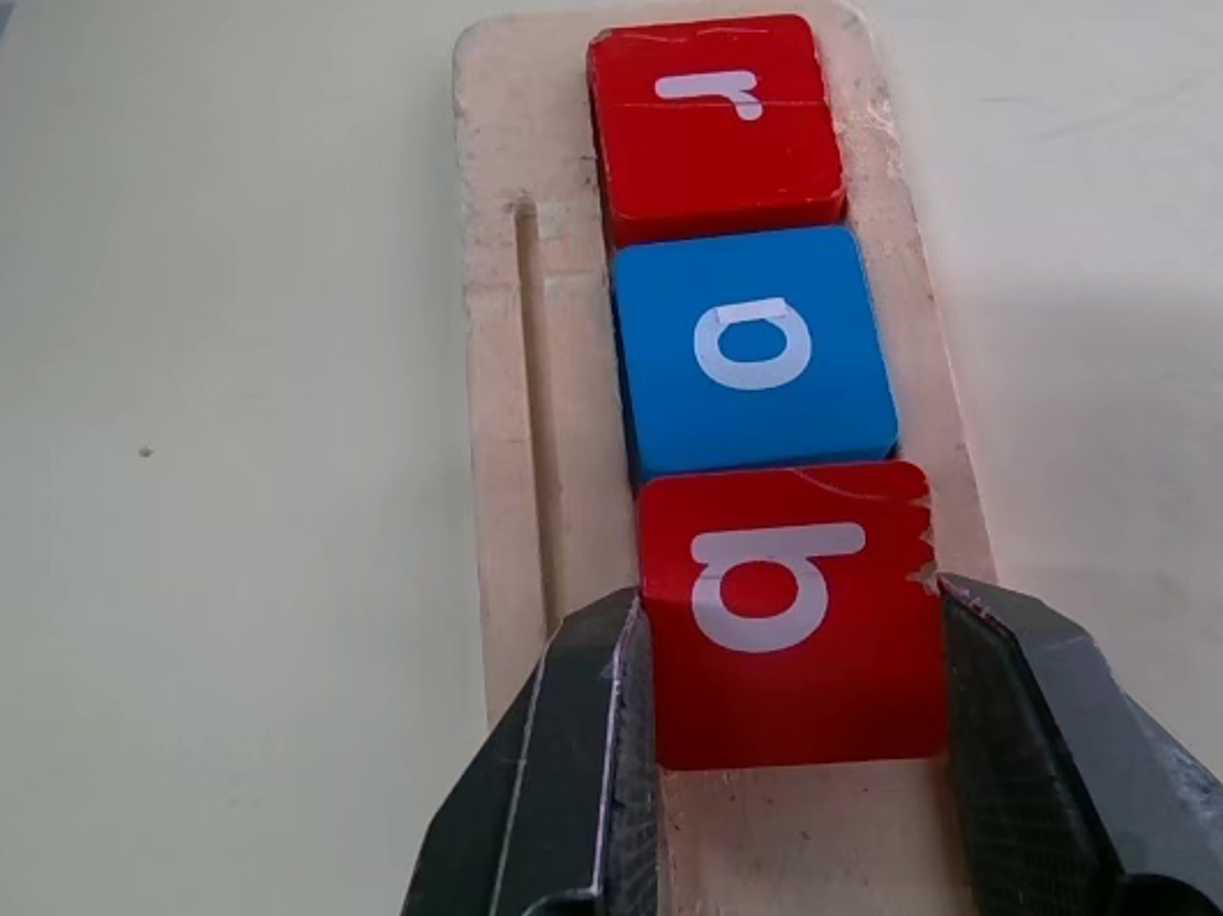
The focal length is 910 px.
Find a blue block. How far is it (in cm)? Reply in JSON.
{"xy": [753, 358], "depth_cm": 10.8}
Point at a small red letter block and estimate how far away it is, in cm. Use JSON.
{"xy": [790, 577], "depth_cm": 9.4}
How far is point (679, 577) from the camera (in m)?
0.094
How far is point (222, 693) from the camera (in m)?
0.104
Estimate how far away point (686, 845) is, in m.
0.096
